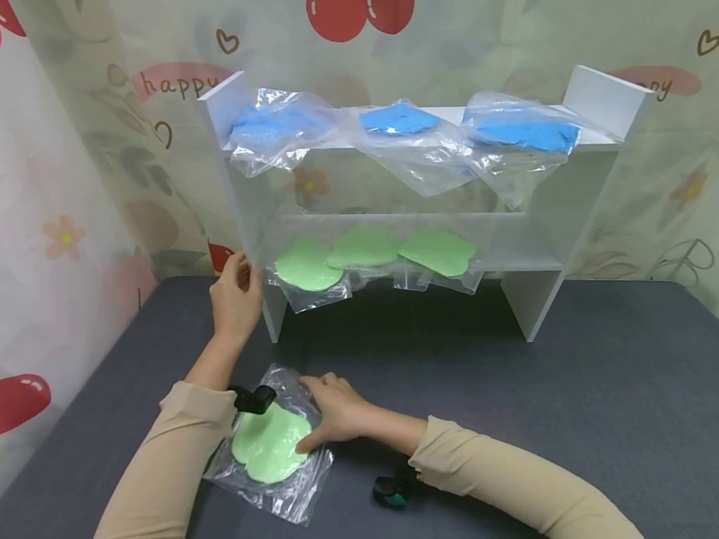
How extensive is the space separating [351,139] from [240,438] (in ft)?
1.362

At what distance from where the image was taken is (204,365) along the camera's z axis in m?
0.399

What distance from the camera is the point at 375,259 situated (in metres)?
0.478

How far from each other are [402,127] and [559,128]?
15.2 centimetres

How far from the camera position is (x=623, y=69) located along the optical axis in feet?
1.641

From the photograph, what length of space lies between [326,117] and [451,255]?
0.239 m

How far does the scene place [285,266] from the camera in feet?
1.576

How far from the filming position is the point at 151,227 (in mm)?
733

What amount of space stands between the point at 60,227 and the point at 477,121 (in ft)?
1.763

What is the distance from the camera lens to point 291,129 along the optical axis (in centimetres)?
35.4

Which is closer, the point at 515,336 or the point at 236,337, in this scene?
the point at 236,337

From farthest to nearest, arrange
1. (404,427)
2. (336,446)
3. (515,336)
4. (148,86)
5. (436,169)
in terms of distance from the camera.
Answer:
1. (515,336)
2. (148,86)
3. (336,446)
4. (404,427)
5. (436,169)

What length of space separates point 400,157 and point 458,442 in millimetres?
309

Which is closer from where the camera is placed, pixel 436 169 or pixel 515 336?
pixel 436 169

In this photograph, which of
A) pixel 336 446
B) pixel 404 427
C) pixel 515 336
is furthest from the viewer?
pixel 515 336

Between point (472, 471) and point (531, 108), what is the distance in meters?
0.412

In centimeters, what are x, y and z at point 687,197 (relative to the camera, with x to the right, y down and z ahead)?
(54.7, -13.4, 62.0)

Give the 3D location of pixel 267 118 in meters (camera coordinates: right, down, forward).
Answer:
(-0.095, -0.173, 0.384)

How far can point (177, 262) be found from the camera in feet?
2.553

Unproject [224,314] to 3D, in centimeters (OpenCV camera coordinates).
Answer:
(-15.5, 5.8, 43.0)

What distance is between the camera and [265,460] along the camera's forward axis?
1.465 ft

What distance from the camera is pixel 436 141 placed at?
37.2 cm

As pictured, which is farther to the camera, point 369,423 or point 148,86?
point 148,86
